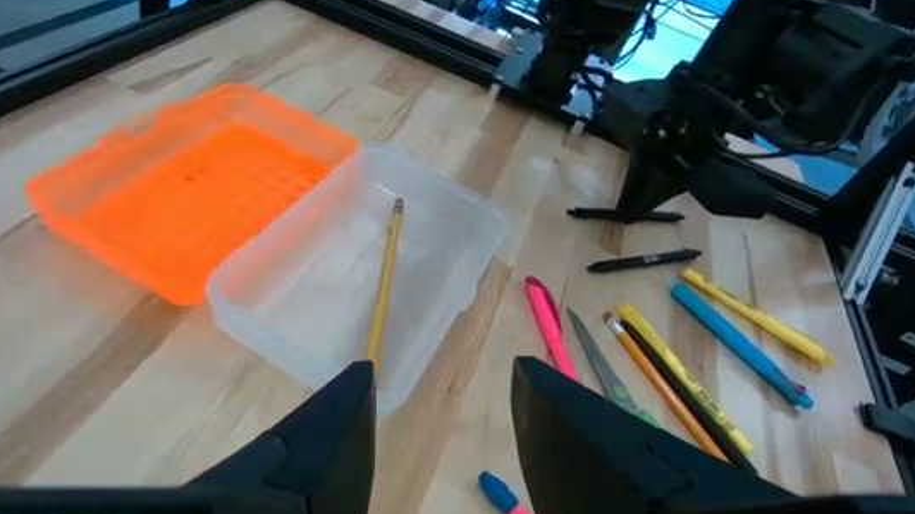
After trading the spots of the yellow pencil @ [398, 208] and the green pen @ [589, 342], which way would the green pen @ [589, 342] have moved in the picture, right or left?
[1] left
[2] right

[1]

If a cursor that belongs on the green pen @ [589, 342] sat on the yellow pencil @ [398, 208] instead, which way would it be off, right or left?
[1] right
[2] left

[2]

